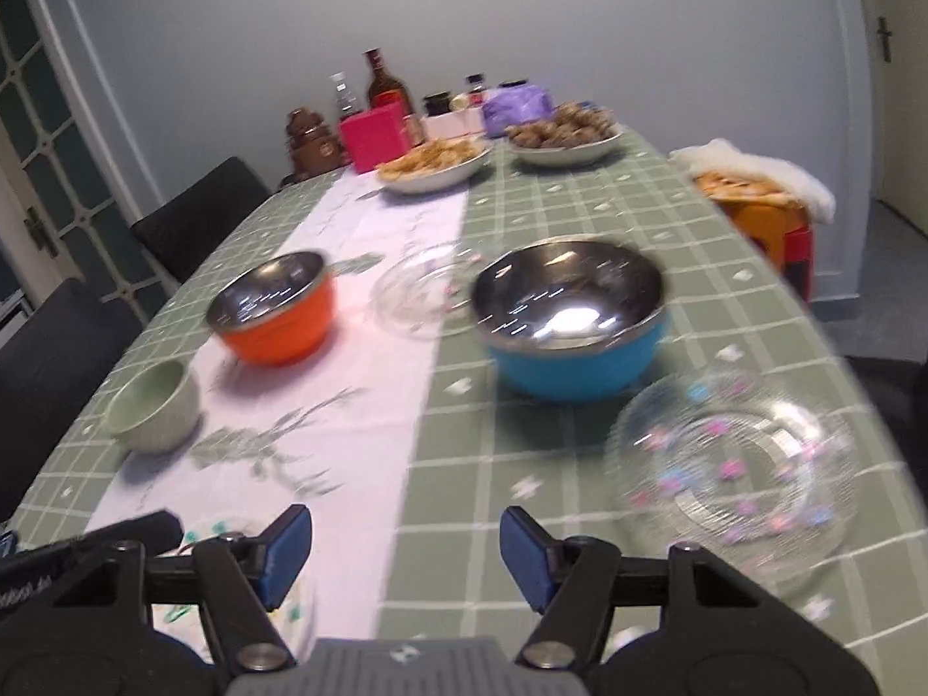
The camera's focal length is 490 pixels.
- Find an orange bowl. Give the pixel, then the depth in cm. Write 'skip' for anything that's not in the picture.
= 274,316, 38 centimetres
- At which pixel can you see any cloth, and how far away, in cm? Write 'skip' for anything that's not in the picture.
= 764,170, 73 centimetres
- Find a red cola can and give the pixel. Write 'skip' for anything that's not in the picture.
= skip
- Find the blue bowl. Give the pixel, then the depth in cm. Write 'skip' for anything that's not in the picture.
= 572,323, 31 centimetres
